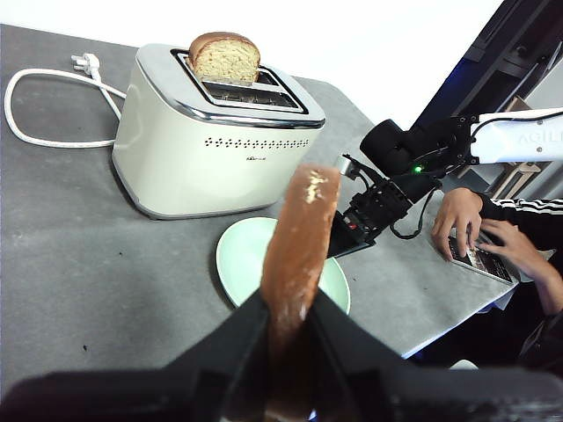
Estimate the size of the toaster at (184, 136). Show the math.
Physical size ~ 24.3 cm
Endpoints: (119, 123), (299, 161)
Size in pixels = sqrt((299 - 119)**2 + (161 - 123)**2) = 184 px
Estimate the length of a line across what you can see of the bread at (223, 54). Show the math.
Physical size ~ 5.5 cm
Endpoints: (222, 78), (225, 32)
Size in pixels = sqrt((225 - 222)**2 + (78 - 32)**2) = 46 px
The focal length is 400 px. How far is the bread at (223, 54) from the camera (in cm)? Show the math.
Distance from the camera = focal length * physical size / size in pixels = 400 * 5.5 / 46 = 47.8 cm
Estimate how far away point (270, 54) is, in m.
1.09
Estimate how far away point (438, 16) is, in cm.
133.6
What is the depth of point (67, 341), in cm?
37.9
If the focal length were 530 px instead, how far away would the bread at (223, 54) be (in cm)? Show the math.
Distance from the camera = focal length * physical size / size in pixels = 530 * 5.5 / 46 = 63.4 cm
